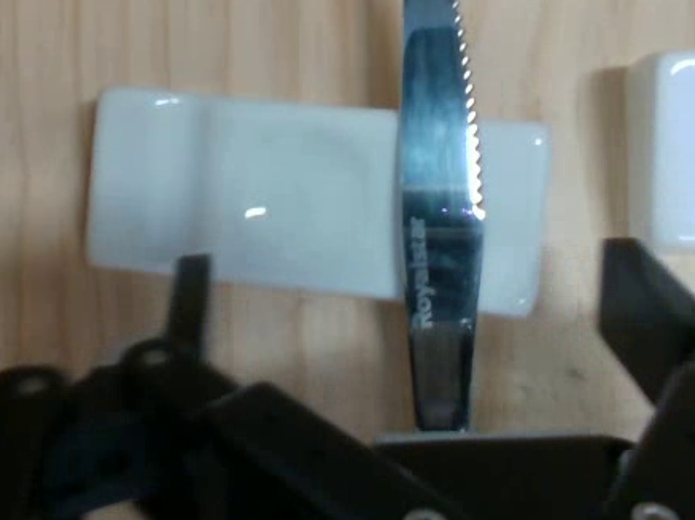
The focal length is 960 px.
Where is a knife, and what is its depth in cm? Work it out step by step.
Location: (439, 145)
Opposite edges: (399, 166), (478, 162)
Size in the image = sqrt((478 - 399)^2 + (166 - 162)^2) = 79 px
Actual size ≈ 1.7 cm
Depth = focal length * actual size / size in the image = 960 * 1.7 / 79 = 20.7 cm
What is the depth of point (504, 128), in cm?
21.1
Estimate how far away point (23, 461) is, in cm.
11.3
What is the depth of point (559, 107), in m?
0.228
